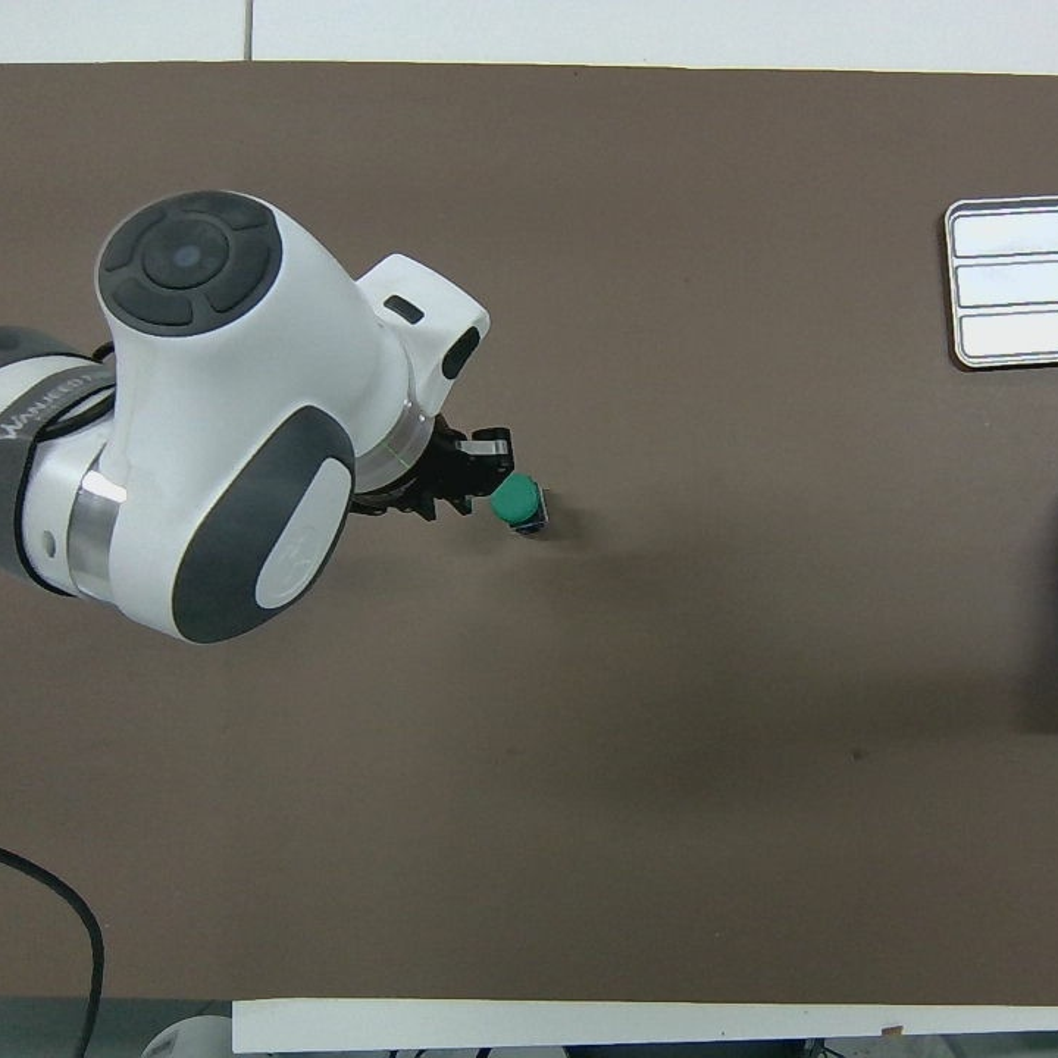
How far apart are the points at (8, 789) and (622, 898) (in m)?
0.513
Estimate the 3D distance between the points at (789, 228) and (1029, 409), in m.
0.259
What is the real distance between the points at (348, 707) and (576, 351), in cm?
35.6
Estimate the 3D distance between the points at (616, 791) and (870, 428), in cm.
37.4
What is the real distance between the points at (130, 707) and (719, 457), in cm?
53.4
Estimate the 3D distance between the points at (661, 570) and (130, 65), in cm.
64.7
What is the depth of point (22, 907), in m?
0.814
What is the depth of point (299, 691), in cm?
83.9
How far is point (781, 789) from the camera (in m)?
0.835
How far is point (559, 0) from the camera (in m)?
0.894
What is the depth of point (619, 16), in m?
0.891
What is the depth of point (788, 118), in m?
0.884
